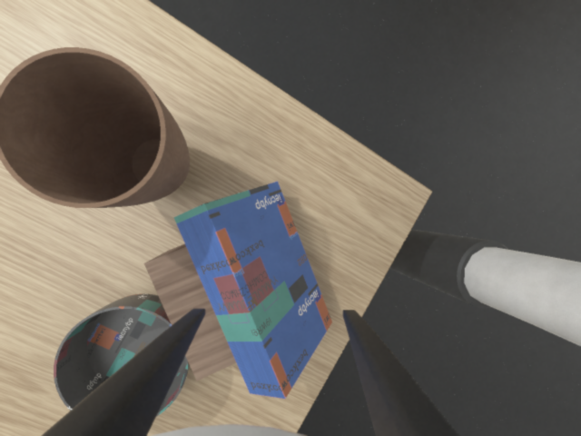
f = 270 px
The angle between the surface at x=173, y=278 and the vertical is 90°.
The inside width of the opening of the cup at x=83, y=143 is 3.5 inches.
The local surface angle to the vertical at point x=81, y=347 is 5°.
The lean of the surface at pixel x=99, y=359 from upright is 90°.
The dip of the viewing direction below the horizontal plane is 81°.
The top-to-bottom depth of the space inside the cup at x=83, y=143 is 5.5 inches.
